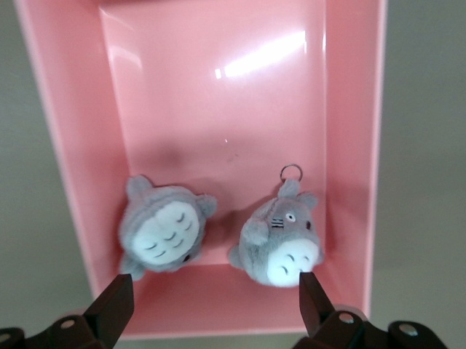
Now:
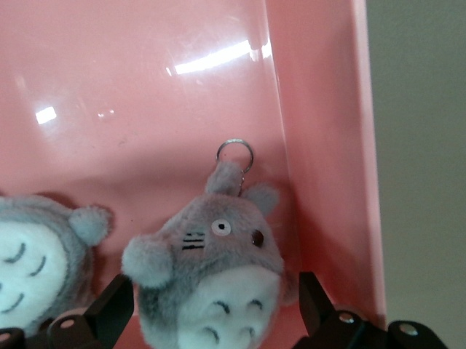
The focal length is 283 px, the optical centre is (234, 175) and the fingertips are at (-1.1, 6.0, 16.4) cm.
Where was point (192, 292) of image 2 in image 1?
[277, 248]
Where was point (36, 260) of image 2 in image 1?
[188, 222]
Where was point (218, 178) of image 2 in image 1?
[287, 189]
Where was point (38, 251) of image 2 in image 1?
[188, 217]
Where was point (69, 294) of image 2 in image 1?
[198, 243]
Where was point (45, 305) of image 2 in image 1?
[190, 246]
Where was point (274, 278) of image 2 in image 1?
[315, 247]
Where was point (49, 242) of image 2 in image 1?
[192, 213]
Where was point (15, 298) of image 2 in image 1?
[180, 240]
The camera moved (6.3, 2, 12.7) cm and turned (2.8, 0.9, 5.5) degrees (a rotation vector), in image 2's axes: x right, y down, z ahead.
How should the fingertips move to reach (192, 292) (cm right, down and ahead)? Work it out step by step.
In image 1: (277, 248)
Lens distortion: small
With the camera's turn undone = (277, 248) rotated by (-2.8, -0.9, -5.5) degrees = (281, 258)
Disparity in x = 281 − 192 = 89 px
Pixels from centre = 281 − 234 = 47 px
Depth = (focal length × move right − pixels from centre × move ahead) / disparity = (283 × 6.3 − 47 × 12.7) / 89 = (1782.9 − 596.9) / 89 = 1186 / 89 = 13.3 cm
Right of the camera = (x − centre x) × depth / focal length = (192 − 234) × 13.3 / 283 = -2.0 cm
Down from the camera = (y − centre y) × depth / focal length = (292 − 175) × 13.3 / 283 = 5.5 cm
Offset = (right, down, depth) − fingertips = (-2.0, 5.5, 13.3) − (-1.1, 6.0, 16.4) = (-0.9, -0.5, -3.1) cm
If I closed now, would that point be between the fingertips? maybe
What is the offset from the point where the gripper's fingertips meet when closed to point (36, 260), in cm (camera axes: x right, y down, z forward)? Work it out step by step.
In image 1: (188, 222)
Lens distortion: small
With the camera's turn undone = (188, 222) rotated by (-2.8, -0.9, -5.5) degrees = (188, 241)
Disparity in x = 188 − 36 = 152 px
Pixels from centre = 188 − 234 = -46 px
Depth = (focal length × move right − pixels from centre × move ahead) / disparity = (283 × 6.3 − (-46) × 12.7) / 152 = (1782.9 − (-584.2)) / 152 = 2367.1 / 152 = 15.6 cm
Right of the camera ≈ -11.1 cm
Down from the camera ≈ 4.7 cm
Offset = (right, down, depth) − fingertips = (-11.1, 4.7, 15.6) − (-1.1, 6.0, 16.4) = (-10.0, -1.3, -0.8) cm
If I closed now, would that point be between the fingertips? no
